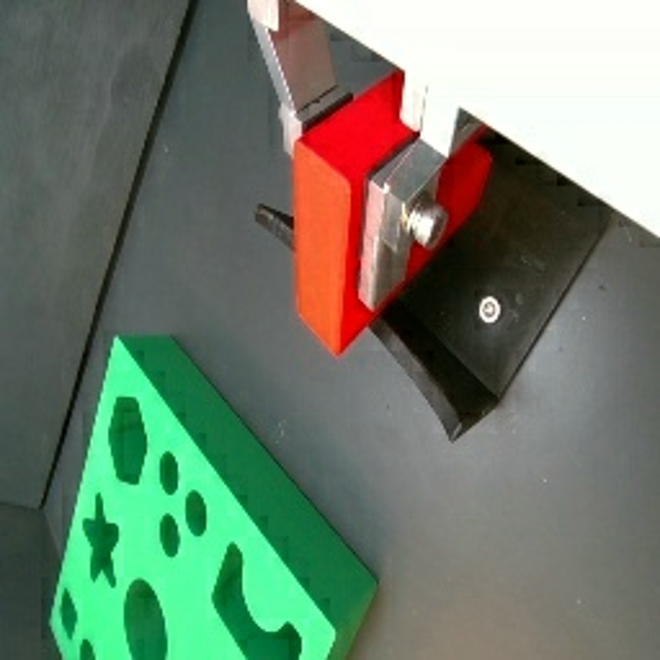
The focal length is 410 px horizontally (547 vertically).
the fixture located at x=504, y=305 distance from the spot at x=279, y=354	5.8in
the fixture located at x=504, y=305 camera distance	7.7in
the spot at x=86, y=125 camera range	13.7in
